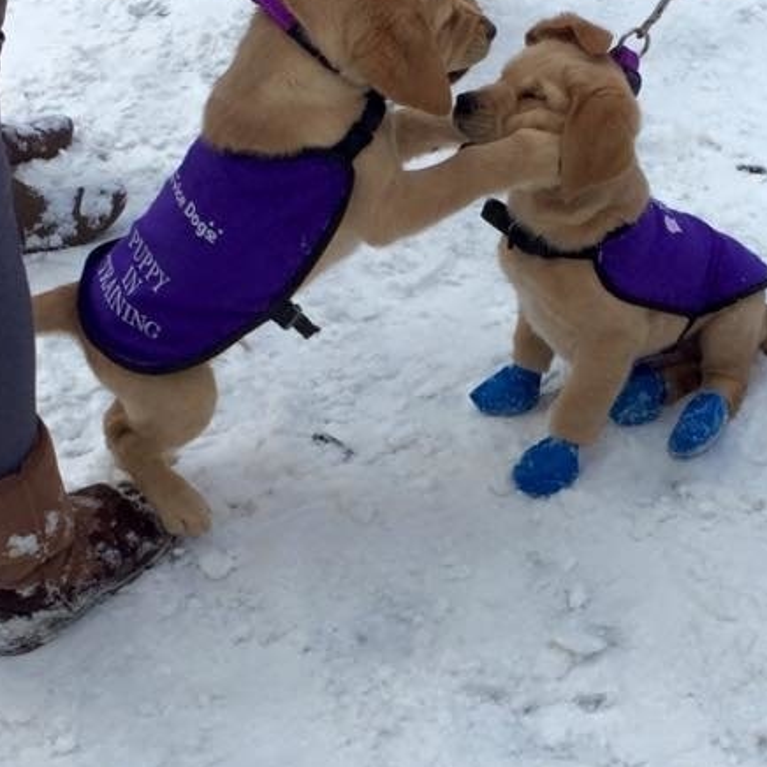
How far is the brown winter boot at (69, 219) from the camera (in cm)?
303.5
